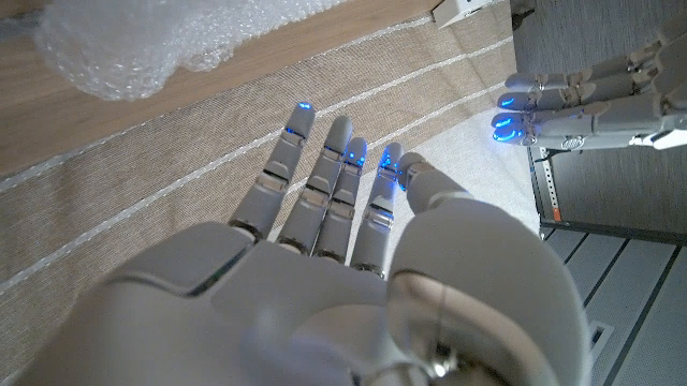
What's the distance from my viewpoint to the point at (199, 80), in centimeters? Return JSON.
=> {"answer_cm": 35.4}
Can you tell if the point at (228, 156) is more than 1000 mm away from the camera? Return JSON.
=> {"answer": false}
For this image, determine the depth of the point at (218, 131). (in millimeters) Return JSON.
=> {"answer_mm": 438}
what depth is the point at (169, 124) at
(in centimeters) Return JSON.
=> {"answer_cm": 40.6}
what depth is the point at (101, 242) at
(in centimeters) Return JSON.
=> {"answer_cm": 38.0}
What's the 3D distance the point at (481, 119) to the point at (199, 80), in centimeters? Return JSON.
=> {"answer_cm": 73.5}
